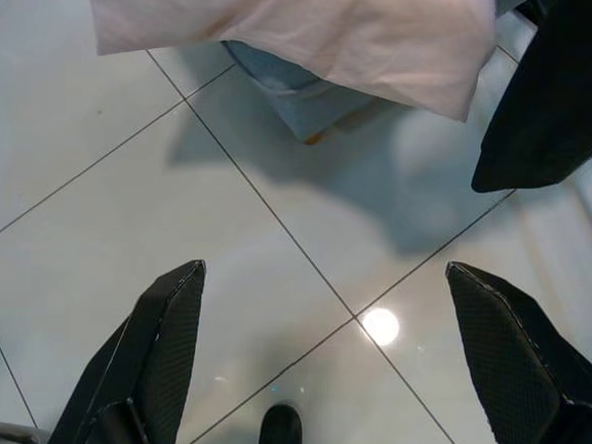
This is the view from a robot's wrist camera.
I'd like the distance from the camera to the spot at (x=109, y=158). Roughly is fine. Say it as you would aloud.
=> Thirty-five inches.
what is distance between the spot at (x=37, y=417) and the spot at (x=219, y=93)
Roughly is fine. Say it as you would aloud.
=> Twenty-nine inches.
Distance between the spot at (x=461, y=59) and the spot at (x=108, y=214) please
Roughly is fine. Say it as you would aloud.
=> Twenty-nine inches.
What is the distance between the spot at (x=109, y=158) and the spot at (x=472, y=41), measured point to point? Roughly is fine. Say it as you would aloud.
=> Thirty inches.
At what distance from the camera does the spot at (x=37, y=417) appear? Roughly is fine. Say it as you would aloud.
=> Thirty inches.
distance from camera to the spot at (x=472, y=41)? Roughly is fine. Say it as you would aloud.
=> Fourteen inches.
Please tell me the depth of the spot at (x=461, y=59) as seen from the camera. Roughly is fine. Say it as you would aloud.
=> Fourteen inches.
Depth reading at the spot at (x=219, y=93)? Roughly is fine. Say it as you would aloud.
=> Thirty-six inches.
